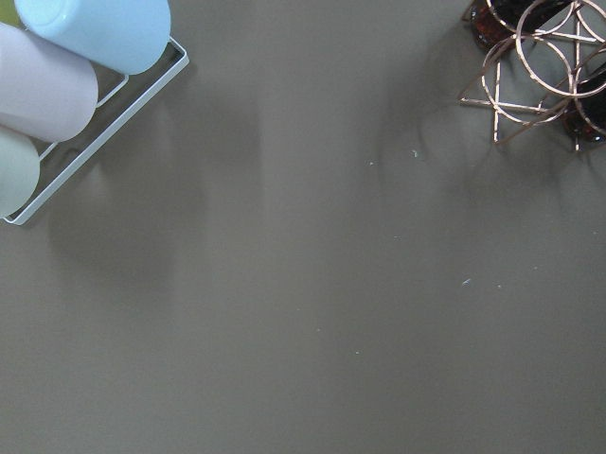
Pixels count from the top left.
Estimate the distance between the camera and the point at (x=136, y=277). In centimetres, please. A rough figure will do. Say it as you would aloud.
Forty-one centimetres.
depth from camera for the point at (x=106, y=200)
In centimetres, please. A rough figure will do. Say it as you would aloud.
Forty-two centimetres.
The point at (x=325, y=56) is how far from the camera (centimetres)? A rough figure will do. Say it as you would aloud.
Forty-five centimetres.
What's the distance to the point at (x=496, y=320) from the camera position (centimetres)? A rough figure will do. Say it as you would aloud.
Forty-three centimetres.
